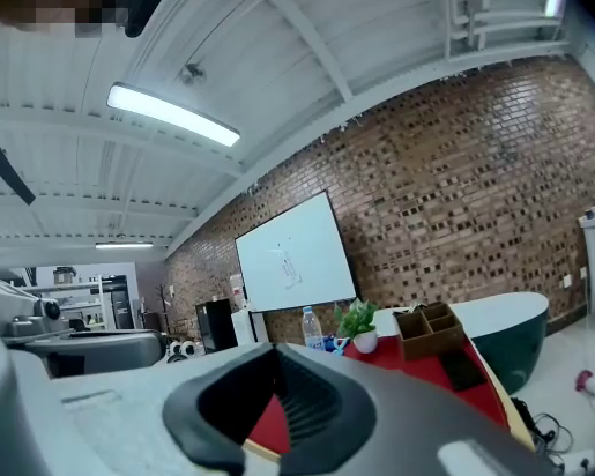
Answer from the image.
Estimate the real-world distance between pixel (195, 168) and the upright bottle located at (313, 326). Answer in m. 2.79 m
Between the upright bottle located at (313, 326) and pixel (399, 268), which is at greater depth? pixel (399, 268)
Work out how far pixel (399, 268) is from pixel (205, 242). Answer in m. 3.14 m
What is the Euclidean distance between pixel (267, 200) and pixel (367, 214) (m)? 1.27 m
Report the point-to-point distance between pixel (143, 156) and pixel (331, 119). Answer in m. 2.19 m
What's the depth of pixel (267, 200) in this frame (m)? 2.26 m
